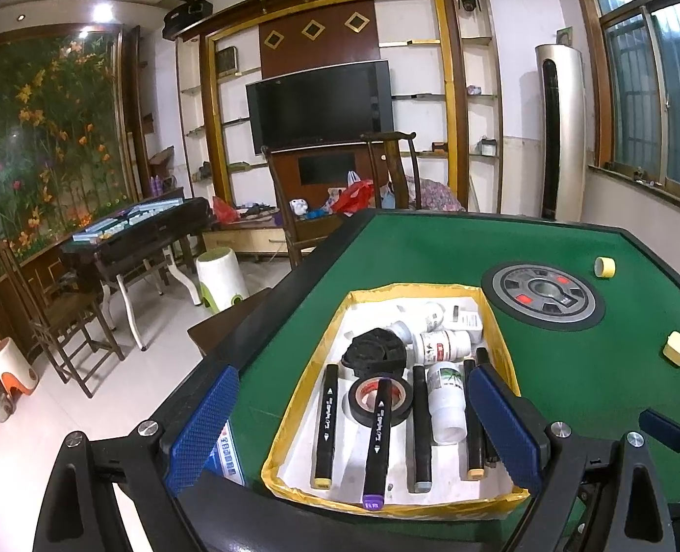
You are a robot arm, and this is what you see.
larger camera distance the spot at [576, 204] or the black tape roll at pixel [358, 409]	spot at [576, 204]
the spot at [241, 102] to the spot at [363, 84] depth separation (metres)	0.41
nearer item, the spot at [264, 472] vs the white tray at pixel [310, 415]	spot at [264, 472]
nearer to lens (the spot at [103, 230] / the spot at [316, 135])	spot at [103, 230]
